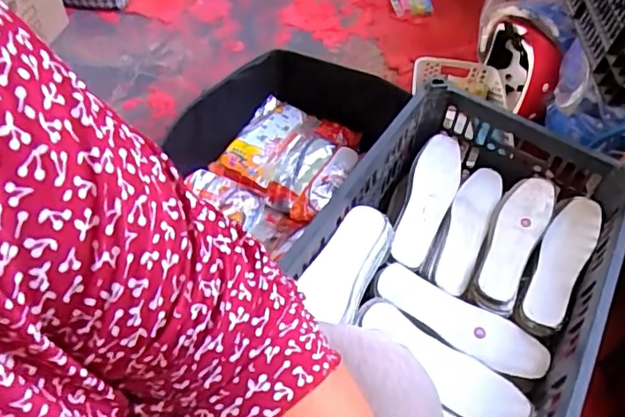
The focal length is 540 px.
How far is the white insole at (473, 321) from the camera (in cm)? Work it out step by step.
Edge pixels: (378, 275), (548, 370)
True size ≈ 25.3 cm
Size in pixels = sqrt((548 - 378)^2 + (370 - 275)^2) = 195 px
Distance = focal length * true size / size in pixels = 540 * 25.3 / 195 = 70.1 cm
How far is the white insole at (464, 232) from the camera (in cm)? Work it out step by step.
Edge pixels: (488, 168), (443, 290)
True size ≈ 19.5 cm
Size in pixels = sqrt((488 - 443)^2 + (290 - 168)^2) = 130 px
Distance = focal length * true size / size in pixels = 540 * 19.5 / 130 = 81.0 cm
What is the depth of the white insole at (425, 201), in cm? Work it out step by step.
Edge pixels: (449, 136), (402, 265)
True size ≈ 20.7 cm
Size in pixels = sqrt((449 - 402)^2 + (265 - 136)^2) = 137 px
Distance = focal length * true size / size in pixels = 540 * 20.7 / 137 = 81.6 cm
